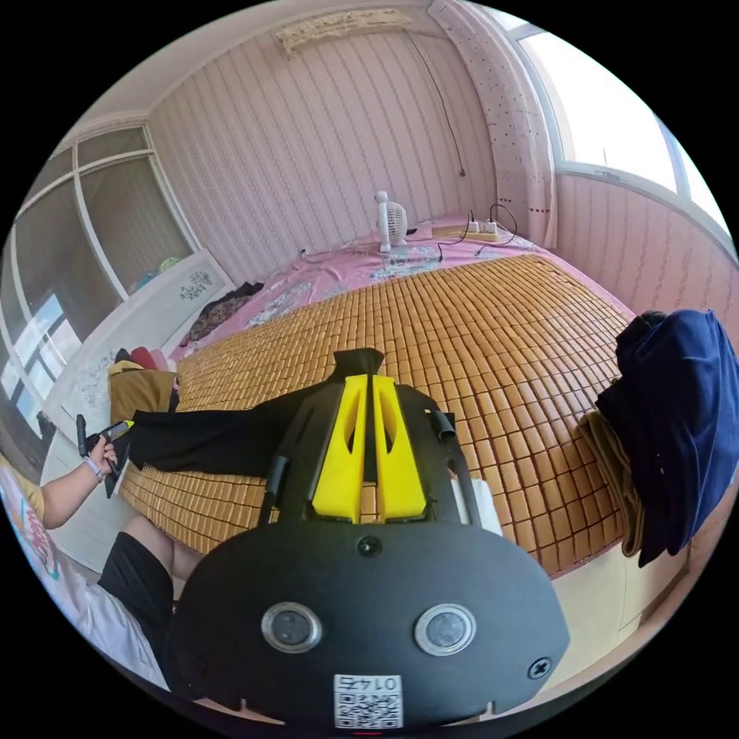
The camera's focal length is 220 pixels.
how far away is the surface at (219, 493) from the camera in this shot About 35.3 centimetres.
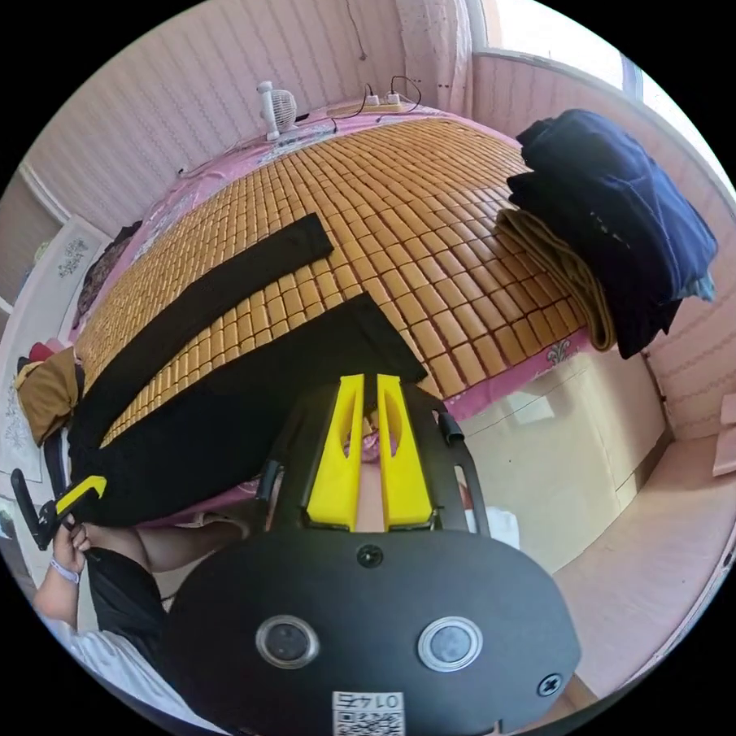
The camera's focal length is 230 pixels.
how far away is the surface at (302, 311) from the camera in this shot About 27.7 centimetres.
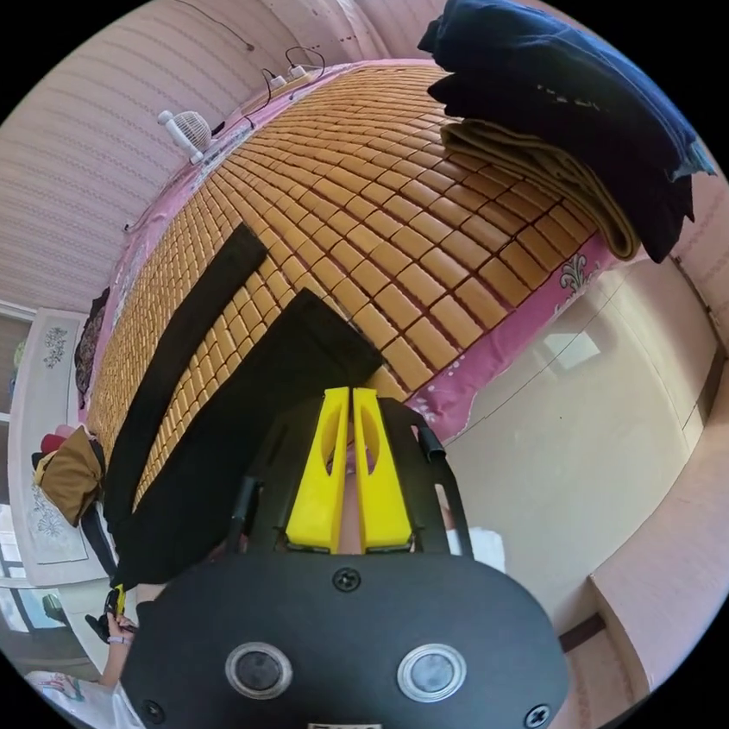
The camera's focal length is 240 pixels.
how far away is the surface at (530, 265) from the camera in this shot About 16.7 centimetres.
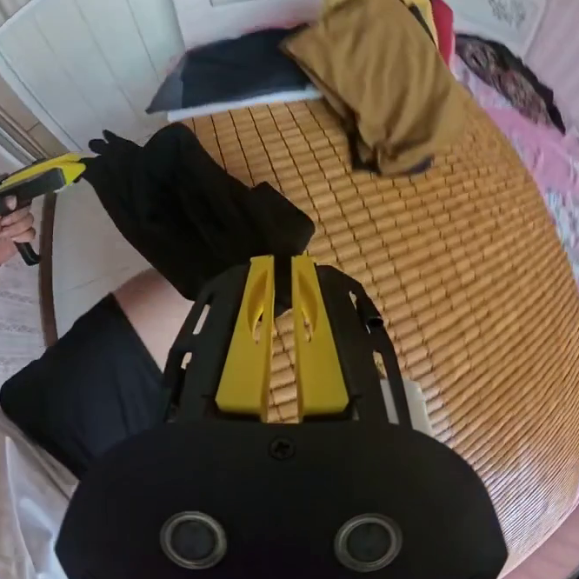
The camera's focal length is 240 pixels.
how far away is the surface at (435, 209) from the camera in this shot About 40.0 centimetres.
